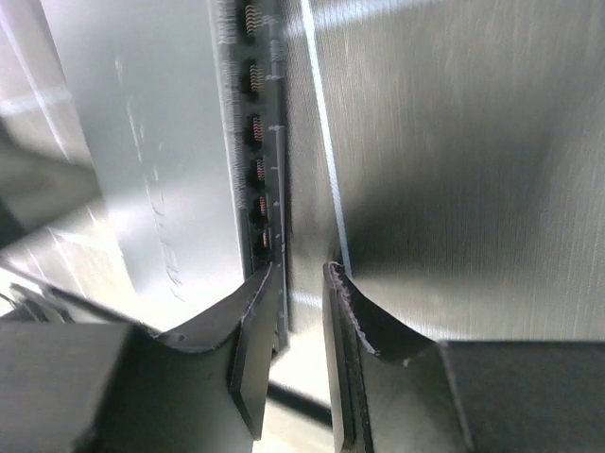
depth to the slab at x=142, y=142	15.5 cm
depth margin pixel x=197, y=31 over pixel x=475, y=65	2.7 cm
d(pixel x=475, y=65, pixel x=344, y=276)	7.2 cm
